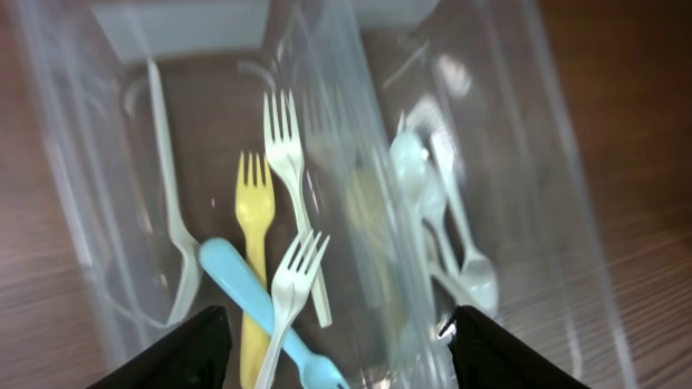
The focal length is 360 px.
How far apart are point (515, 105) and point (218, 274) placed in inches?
11.47

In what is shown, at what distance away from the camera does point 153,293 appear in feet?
0.74

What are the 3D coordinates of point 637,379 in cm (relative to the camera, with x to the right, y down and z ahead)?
(28.8, 18.3, 35.6)

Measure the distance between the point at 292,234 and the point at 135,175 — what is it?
0.11 m

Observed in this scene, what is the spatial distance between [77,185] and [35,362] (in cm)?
10.3

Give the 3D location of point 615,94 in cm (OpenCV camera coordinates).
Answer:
(28.5, -10.6, 38.0)

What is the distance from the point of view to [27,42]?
8.45 inches

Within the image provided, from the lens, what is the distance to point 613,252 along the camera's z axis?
36.0 centimetres

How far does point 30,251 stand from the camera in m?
0.21

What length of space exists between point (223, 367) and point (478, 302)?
9.73 inches

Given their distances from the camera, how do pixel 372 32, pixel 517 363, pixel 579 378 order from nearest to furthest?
pixel 517 363, pixel 372 32, pixel 579 378

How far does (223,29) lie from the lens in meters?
0.25

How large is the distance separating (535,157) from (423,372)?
0.22 m

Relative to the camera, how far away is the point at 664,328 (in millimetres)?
374

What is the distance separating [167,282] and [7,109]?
13.7 centimetres

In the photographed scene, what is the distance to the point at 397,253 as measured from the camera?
27.3 centimetres

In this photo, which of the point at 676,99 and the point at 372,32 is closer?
the point at 372,32

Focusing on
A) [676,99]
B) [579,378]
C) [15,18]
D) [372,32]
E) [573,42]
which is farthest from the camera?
[676,99]

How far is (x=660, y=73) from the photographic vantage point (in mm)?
407

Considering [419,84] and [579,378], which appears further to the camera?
[579,378]

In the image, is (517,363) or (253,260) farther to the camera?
(253,260)

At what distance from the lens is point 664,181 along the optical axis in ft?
1.29

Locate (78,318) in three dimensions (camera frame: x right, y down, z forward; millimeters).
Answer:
(-159, 73, 212)
